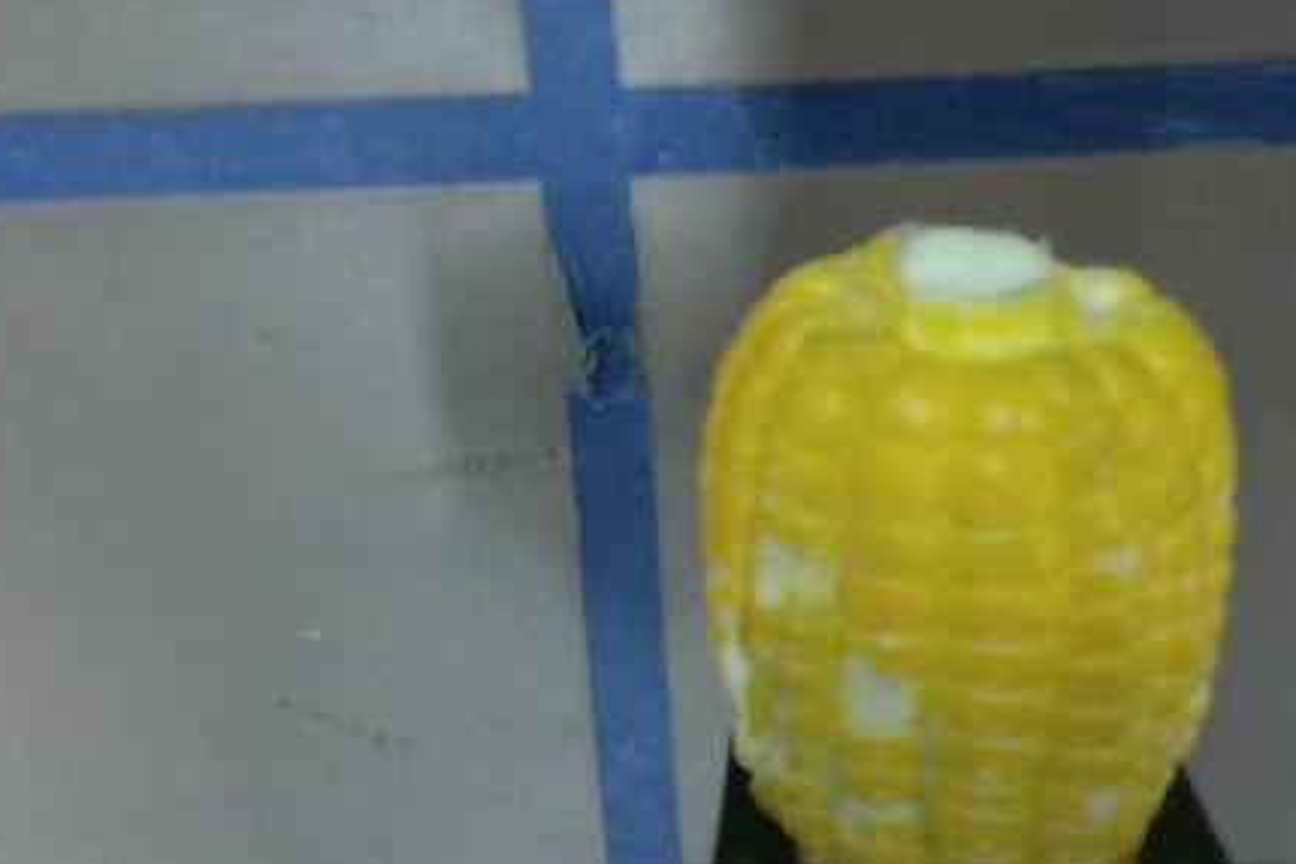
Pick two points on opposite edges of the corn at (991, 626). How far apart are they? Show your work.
Real size ~ 4.3 cm
Opposite edges: (714, 626), (1218, 626)
Size in pixels = 1218 - 714 = 504 px
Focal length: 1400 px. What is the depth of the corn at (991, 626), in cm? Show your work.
Distance from the camera = focal length * real size / size in pixels = 1400 * 4.3 / 504 = 11.9 cm
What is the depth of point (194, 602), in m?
0.174
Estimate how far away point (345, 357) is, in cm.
16.4
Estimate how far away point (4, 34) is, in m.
0.149
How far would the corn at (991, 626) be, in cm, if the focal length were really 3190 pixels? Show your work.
Distance from the camera = focal length * real size / size in pixels = 3190 * 4.3 / 504 = 27.2 cm
